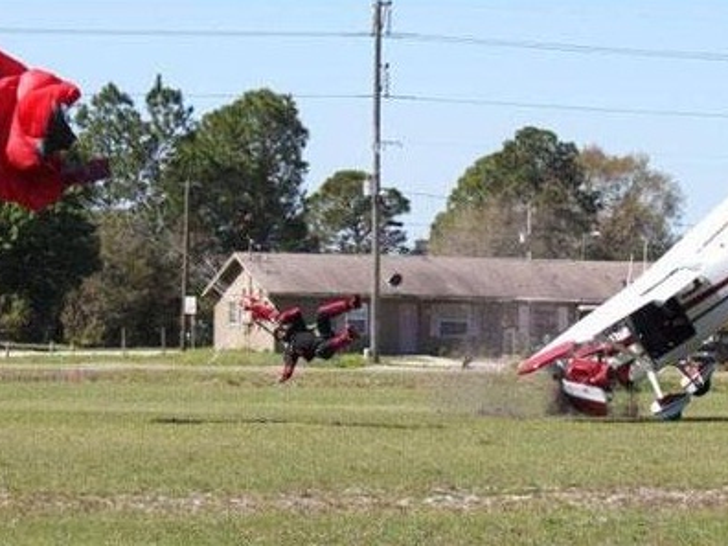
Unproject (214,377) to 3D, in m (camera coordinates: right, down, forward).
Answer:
(-4.21, 2.94, 57.70)

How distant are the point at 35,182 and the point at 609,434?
76.8ft

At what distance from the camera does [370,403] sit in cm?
4541

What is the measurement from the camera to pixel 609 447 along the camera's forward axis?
30.5m

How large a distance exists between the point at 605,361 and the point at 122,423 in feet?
37.6

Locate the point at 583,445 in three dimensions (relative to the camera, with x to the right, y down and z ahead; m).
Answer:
(3.30, 2.60, 30.73)

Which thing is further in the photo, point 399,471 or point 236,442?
point 236,442

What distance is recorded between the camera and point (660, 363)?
4247 cm

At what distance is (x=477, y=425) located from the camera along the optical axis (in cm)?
3637

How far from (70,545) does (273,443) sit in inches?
499

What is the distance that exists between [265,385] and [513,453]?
26582 mm

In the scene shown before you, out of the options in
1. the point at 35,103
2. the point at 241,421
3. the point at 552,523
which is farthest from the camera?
the point at 241,421

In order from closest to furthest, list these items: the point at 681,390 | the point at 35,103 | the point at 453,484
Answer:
the point at 35,103 → the point at 453,484 → the point at 681,390

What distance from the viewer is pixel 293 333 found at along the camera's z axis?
4016 cm

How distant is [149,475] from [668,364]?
2173 cm

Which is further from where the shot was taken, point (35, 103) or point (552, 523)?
point (552, 523)

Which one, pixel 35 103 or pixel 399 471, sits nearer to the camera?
pixel 35 103

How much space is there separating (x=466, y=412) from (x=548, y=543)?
78.2ft

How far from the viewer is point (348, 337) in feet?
130

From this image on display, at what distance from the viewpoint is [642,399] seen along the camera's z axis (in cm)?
4463

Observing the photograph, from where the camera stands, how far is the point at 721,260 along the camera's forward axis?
42381 millimetres

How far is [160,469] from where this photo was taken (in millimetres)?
24448

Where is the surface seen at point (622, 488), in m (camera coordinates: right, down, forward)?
(2.95, 2.46, 23.35)
